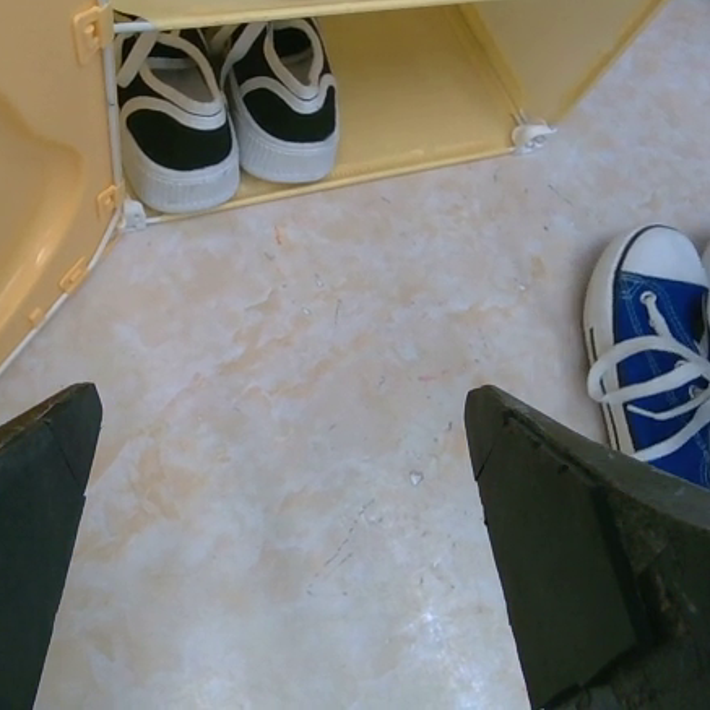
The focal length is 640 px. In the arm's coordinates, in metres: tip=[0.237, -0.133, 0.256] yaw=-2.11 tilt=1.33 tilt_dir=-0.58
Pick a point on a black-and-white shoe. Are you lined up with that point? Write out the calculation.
Black-and-white shoe: at (176, 125)
Going straight down, the gripper lands at: (216, 536)
Error right in the picture: about -0.040 m
Error up in the picture: about 0.224 m
Picture right, in the arm's axes = (cos(yaw), sin(yaw)) = (cos(-2.11), sin(-2.11)) = (-0.513, -0.858)
Picture up, in the arm's axes = (-sin(yaw), cos(yaw)) = (0.858, -0.513)
Move = error right * picture right + error up * picture up = -0.040 * (-0.513, -0.858) + 0.224 * (0.858, -0.513) = (0.213, -0.081) m
Goal = tip + move = (0.237, -0.133) + (0.213, -0.081) = (0.450, -0.214) m
Distance to move = sqrt(0.213^2 + (-0.081)^2) = 0.228 m
Lined up (within 0.02 m)? 0.228 >= 0.02, so no
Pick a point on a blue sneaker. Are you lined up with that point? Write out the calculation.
Blue sneaker: at (670, 392)
Going straight down, the gripper lands at: (216, 536)
Error right in the picture: about 0.292 m
Error up in the picture: about 0.092 m
Picture right, in the arm's axes = (cos(yaw), sin(yaw)) = (cos(-2.11), sin(-2.11)) = (-0.513, -0.858)
Picture up, in the arm's axes = (-sin(yaw), cos(yaw)) = (0.858, -0.513)
Move = error right * picture right + error up * picture up = 0.292 * (-0.513, -0.858) + 0.092 * (0.858, -0.513) = (-0.071, -0.298) m
Goal = tip + move = (0.237, -0.133) + (-0.071, -0.298) = (0.166, -0.431) m
Distance to move = sqrt((-0.071)^2 + (-0.298)^2) = 0.306 m
Lined up (within 0.02 m)? 0.306 >= 0.02, so no
